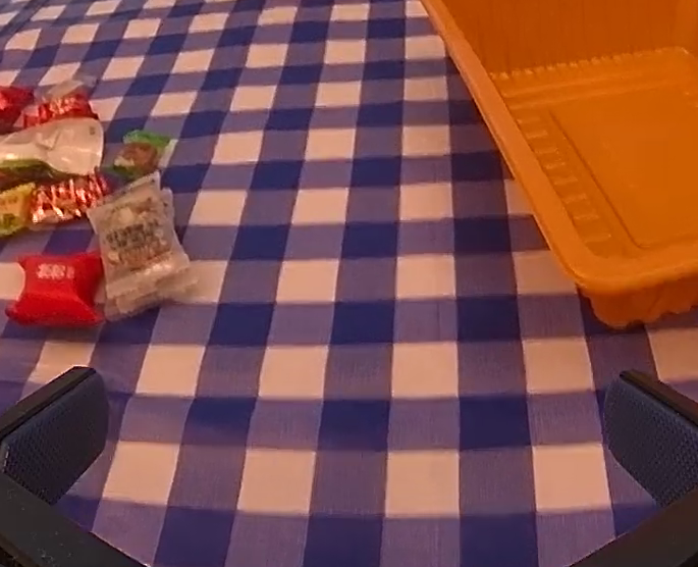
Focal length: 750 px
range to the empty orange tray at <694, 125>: 16.4 inches
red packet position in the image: <57, 289>
